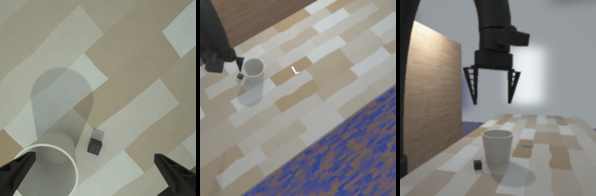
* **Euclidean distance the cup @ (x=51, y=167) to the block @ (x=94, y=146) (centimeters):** 8.5
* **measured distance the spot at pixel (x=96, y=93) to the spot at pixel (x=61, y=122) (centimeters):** 7.9
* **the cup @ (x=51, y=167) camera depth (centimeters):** 30.1
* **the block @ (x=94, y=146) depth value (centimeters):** 29.1
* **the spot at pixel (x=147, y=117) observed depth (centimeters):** 30.5
